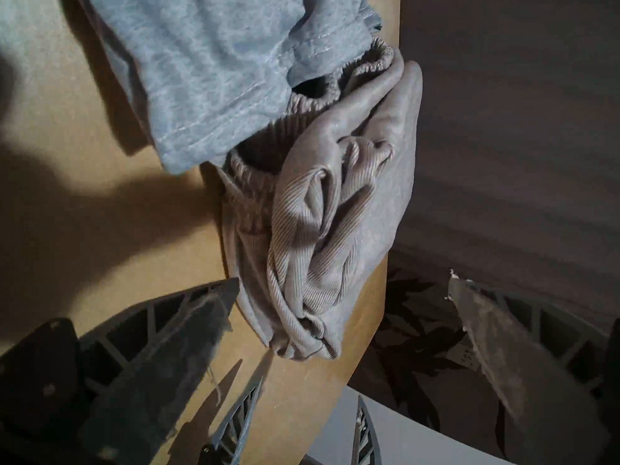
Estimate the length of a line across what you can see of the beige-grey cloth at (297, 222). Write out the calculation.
Real size ≈ 23.3 cm
Edge pixels: (249, 323), (383, 42)
Size in pixels = √((383 − 249)² + (323 − 42)²) = 311 px
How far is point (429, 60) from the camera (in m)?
0.82
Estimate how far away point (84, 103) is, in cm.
10.4
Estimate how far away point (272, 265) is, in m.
0.17
